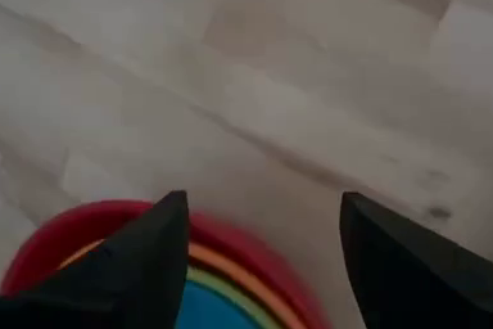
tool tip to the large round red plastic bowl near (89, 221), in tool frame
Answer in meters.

0.094 m left, 0.083 m down and 0.121 m forward.

